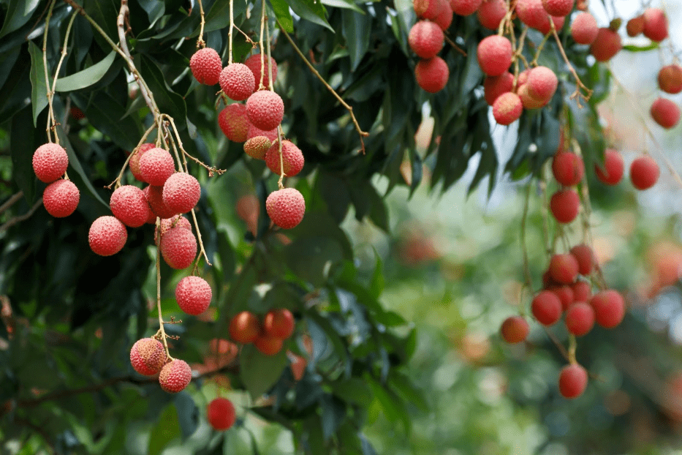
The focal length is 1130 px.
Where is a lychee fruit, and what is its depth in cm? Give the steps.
Pixel: (178, 247)
Edge pixels: (177, 226), (180, 269)
Span in the image = √((180 - 177)² + (269 - 226)²) = 43 px
Real span ≈ 3.4 cm
Distance from the camera = focal length · real span / span in the image = 1130 · 3.4 / 43 = 89.3 cm
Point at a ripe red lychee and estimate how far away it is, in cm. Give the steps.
Pixel: (130, 205)
Edge pixels: (116, 188), (143, 224)
Span in the image = √((143 - 116)² + (224 - 188)²) = 45 px
Real span ≈ 3.5 cm
Distance from the camera = focal length · real span / span in the image = 1130 · 3.5 / 45 = 87.9 cm
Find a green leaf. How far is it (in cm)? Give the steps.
Pixel: (85, 75)
Edge pixels: (56, 91), (115, 56)
Span in the image = √((115 - 56)² + (91 - 56)²) = 69 px
Real span ≈ 5.9 cm
Distance from the camera = focal length · real span / span in the image = 1130 · 5.9 / 69 = 96.6 cm
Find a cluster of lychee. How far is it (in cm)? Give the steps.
Pixel: (255, 123)
Edge pixels: (213, 49), (300, 220)
Span in the image = √((300 - 213)² + (220 - 49)²) = 192 px
Real span ≈ 15.7 cm
Distance from the camera = focal length · real span / span in the image = 1130 · 15.7 / 192 = 92.4 cm
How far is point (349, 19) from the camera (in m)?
1.153
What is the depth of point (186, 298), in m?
0.894
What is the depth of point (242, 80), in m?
0.903
